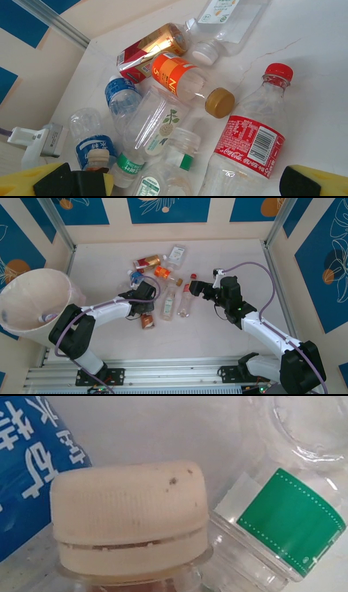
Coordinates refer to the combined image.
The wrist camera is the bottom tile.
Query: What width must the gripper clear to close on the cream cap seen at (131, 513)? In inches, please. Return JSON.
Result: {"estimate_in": 0.8}
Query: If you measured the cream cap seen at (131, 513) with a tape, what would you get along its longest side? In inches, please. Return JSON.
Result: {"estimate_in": 1.2}
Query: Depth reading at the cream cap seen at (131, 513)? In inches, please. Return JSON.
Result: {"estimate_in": 2.3}
